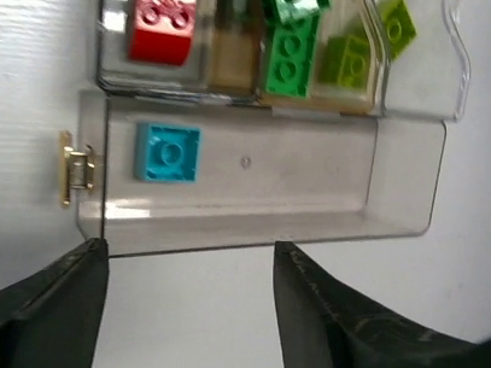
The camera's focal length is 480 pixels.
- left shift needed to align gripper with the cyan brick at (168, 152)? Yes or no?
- yes
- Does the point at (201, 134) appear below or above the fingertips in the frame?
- above
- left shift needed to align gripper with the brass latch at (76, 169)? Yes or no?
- yes
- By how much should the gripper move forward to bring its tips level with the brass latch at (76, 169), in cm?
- about 7.8 centimeters
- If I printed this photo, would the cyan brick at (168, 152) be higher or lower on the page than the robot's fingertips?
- higher
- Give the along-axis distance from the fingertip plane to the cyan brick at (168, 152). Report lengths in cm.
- about 11.5 centimeters
